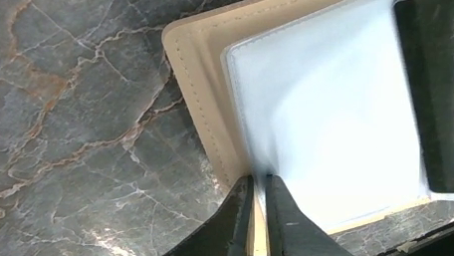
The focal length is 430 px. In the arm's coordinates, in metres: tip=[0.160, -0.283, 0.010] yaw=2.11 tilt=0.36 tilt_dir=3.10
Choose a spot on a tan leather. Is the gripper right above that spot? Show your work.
Tan leather: at (200, 34)
Going straight down, the gripper lands at: (257, 180)
Offset right in the picture ~ -0.016 m
Offset up in the picture ~ 0.056 m
Picture right, in the arm's axes = (cos(yaw), sin(yaw)) = (cos(2.11), sin(2.11)) = (-0.513, 0.858)
Picture up, in the arm's axes = (-sin(yaw), cos(yaw)) = (-0.858, -0.513)
Move = offset right * picture right + offset up * picture up = -0.016 * (-0.513, 0.858) + 0.056 * (-0.858, -0.513) = (-0.040, -0.042) m
New position = tip + move = (0.160, -0.283) + (-0.040, -0.042) = (0.120, -0.325) m
Distance to move = sqrt((-0.040)**2 + (-0.042)**2) = 0.058 m
Lined up (within 0.02 m)? 0.058 >= 0.02, so no
